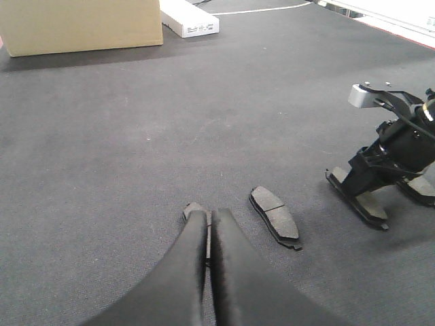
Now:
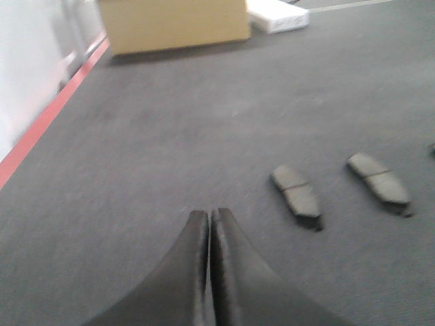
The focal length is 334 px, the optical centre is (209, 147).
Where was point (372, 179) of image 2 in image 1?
[271, 214]
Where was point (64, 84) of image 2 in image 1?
out of view
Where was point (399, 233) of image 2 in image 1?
[291, 268]
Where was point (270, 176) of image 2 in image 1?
[183, 214]
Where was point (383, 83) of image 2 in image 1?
[283, 105]
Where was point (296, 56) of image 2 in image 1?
[207, 70]
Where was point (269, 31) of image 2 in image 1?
[182, 36]
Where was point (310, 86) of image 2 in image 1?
[220, 107]
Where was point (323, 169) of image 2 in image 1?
[230, 203]
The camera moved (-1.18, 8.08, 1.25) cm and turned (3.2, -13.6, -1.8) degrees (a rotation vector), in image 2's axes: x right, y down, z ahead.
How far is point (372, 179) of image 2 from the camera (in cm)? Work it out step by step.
In image 1: (271, 214)
Lens distortion: small
Without the rotation = (271, 214) rotated by (-3.2, 13.6, 1.8) degrees = (357, 243)
Parallax in y = 243 − 179 = 64 px
Pixels from centre = 243 − 147 = 96 px
Depth = (focal length × move down − pixels from centre × move ahead) / parallax = (334 × 8.08 − 96 × 1.25) / 64 = (2698.72 − 120) / 64 = 2578.72 / 64 = 40.3 cm
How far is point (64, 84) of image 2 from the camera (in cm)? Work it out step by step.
In image 1: out of view, so can't triangulate
Estimated depth ≈ 93.8 cm
